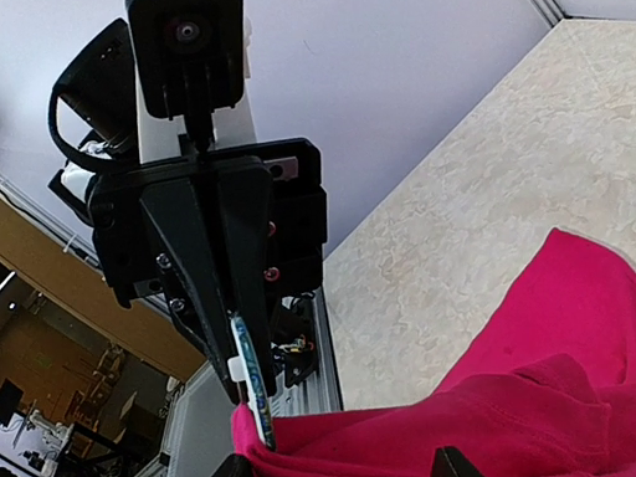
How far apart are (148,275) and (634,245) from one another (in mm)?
384

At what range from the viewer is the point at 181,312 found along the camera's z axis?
159 millimetres

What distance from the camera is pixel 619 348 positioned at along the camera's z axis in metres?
0.262

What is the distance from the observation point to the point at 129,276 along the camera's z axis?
170 mm

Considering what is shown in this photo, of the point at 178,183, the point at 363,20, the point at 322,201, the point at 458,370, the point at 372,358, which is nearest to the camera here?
the point at 178,183

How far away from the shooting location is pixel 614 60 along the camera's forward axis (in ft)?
1.526

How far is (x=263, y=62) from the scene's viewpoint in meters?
0.707

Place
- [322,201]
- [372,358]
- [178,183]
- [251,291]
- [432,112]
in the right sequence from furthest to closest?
[432,112] → [372,358] → [322,201] → [178,183] → [251,291]

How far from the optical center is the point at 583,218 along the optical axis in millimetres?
379

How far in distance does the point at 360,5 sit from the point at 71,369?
17.648 feet

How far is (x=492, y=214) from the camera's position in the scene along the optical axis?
509 millimetres

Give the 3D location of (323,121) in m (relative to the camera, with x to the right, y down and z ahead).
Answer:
(0.010, -0.217, 0.763)

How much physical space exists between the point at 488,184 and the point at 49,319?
559.9 cm

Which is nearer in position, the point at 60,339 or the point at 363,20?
the point at 363,20

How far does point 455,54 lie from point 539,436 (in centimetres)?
75.7

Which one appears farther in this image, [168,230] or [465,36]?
[465,36]

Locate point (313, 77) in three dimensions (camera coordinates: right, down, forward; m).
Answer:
(-0.009, -0.290, 0.727)

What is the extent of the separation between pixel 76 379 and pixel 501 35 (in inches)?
216.59

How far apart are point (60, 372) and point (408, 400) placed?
5362mm

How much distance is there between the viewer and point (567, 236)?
1.223 ft

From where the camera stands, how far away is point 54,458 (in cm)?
260.6

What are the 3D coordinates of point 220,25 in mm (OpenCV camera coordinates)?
(-30, -64, 114)

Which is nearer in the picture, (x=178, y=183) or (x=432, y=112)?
(x=178, y=183)
